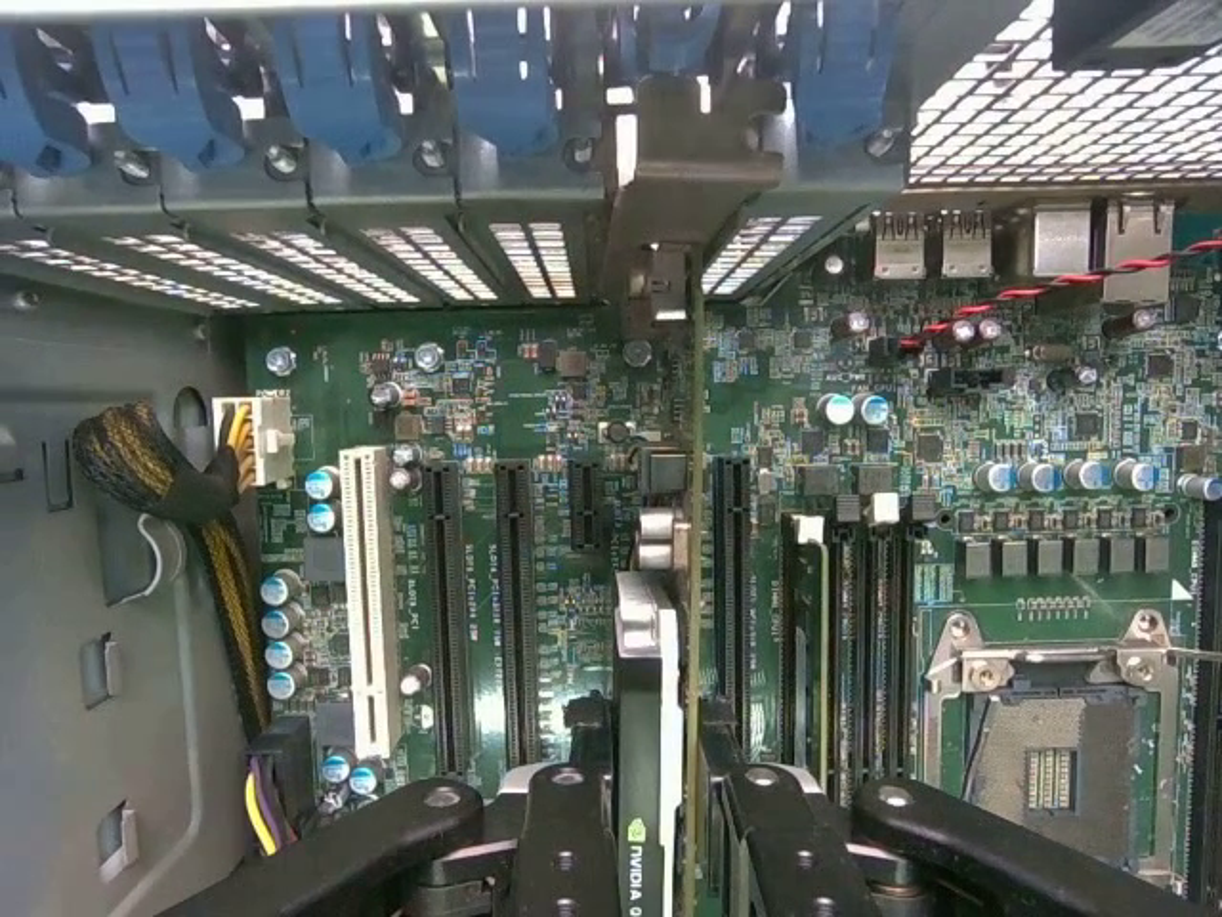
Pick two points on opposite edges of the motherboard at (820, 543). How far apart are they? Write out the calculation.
Actual size ≈ 27.3 cm
Opposite edges: (261, 500), (1197, 572)
Apparent size = √((1197 - 261)² + (572 - 500)²) = 939 px
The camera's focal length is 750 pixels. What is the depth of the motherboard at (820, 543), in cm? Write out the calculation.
Distance = focal length · actual size / apparent size = 750 · 27.3 / 939 = 21.8 cm
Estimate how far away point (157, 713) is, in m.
0.178
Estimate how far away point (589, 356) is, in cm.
21.2
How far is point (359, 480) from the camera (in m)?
0.201
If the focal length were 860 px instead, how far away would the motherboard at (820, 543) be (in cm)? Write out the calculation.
Distance = focal length · actual size / apparent size = 860 · 27.3 / 939 = 25.0 cm
